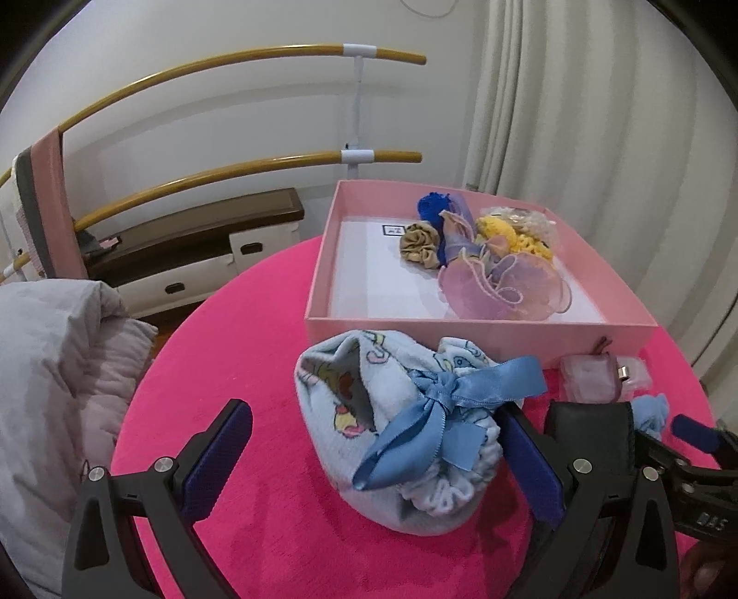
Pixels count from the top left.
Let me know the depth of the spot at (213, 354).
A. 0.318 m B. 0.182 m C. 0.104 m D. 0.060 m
B

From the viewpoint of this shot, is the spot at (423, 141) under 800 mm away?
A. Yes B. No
B

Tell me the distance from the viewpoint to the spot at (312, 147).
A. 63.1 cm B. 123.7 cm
B

